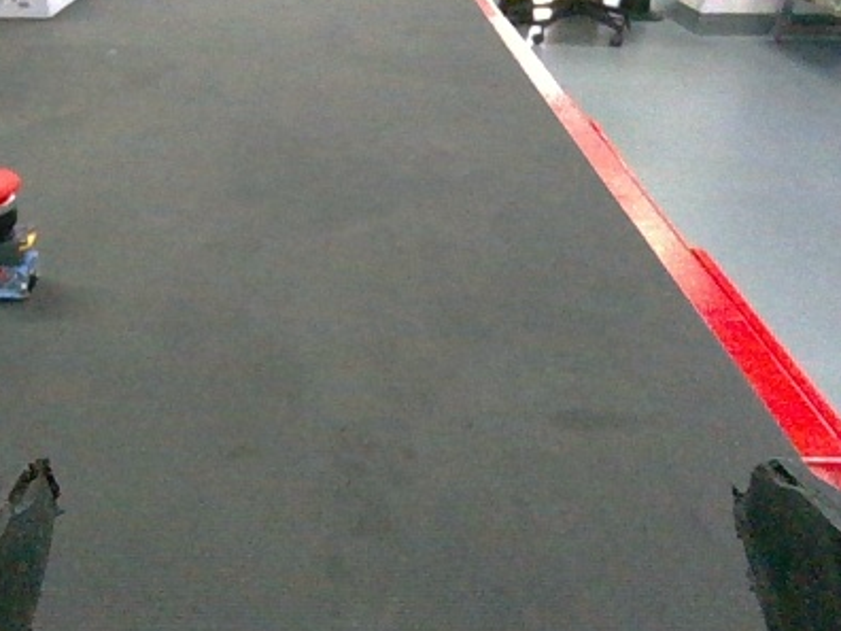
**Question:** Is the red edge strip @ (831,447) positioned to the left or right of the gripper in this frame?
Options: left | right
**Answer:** right

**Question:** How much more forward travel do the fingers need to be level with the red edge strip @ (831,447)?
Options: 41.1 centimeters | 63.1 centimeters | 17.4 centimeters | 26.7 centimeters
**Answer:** 26.7 centimeters

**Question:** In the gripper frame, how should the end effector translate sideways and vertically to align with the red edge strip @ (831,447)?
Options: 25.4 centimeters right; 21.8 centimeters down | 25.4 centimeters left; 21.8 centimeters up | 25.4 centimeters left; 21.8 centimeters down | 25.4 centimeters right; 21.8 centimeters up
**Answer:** 25.4 centimeters right; 21.8 centimeters down

